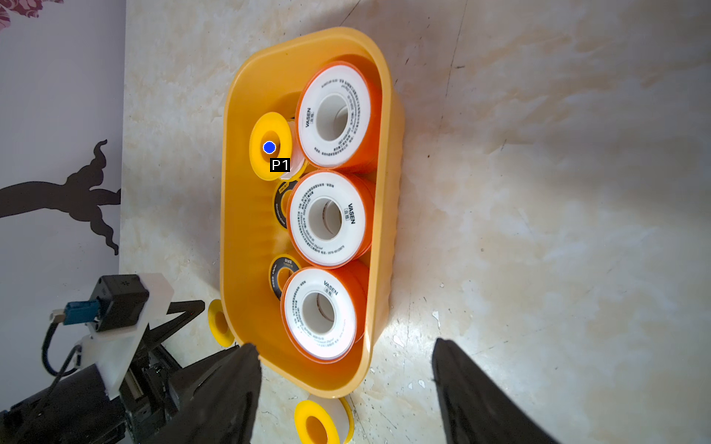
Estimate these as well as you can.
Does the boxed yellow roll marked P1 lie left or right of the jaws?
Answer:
left
